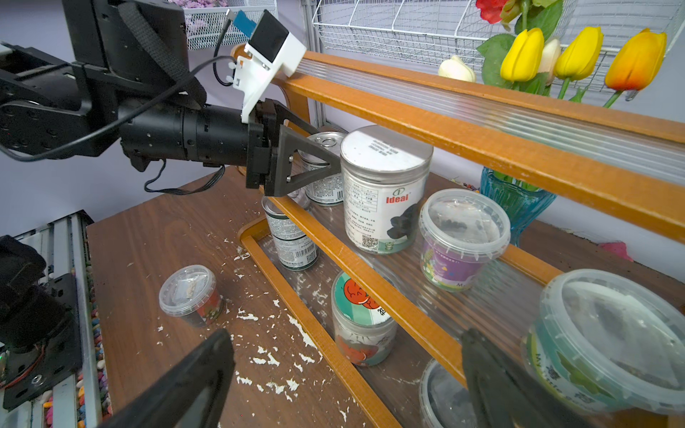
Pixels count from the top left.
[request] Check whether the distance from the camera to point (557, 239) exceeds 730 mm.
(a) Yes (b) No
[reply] (b)
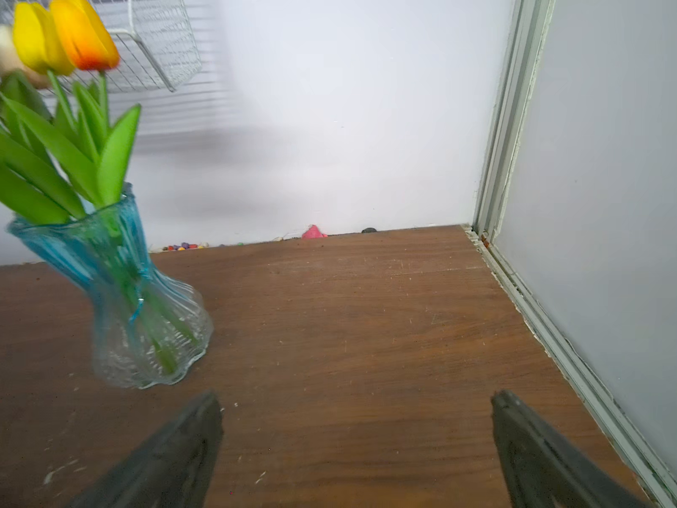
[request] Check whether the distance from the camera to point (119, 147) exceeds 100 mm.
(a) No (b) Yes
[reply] (b)
